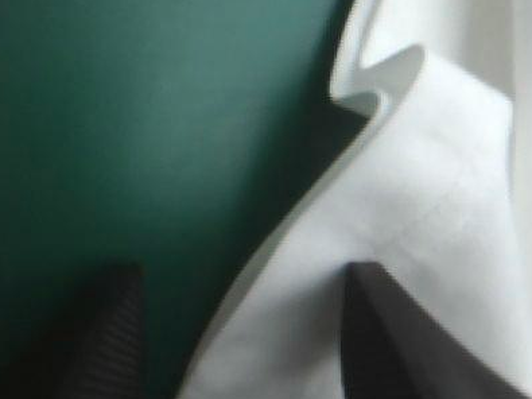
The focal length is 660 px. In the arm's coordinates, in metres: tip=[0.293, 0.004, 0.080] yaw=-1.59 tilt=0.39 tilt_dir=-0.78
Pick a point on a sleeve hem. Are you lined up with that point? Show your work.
Sleeve hem: at (272, 386)
Where the gripper would land: (249, 310)
Offset right in the image ≈ 0.004 m
Offset up in the image ≈ -0.015 m
Image right, in the arm's axes = (cos(yaw), sin(yaw)) = (cos(-1.59), sin(-1.59)) = (-0.019, -1.000)
Image up, in the arm's axes = (-sin(yaw), cos(yaw)) = (1.000, -0.019)
Move = offset right × image right + offset up × image up = 0.004 × (-0.019, -1.000) + (-0.015) × (1.000, -0.019) = (-0.015, -0.004) m
New position = tip + move = (0.293, 0.004) + (-0.015, -0.004) = (0.278, 0.000) m
Distance to move = √((-0.015)² + (-0.004)²) = 0.016 m
Lined up (within 0.02 m)? 0.016 < 0.02, so yes
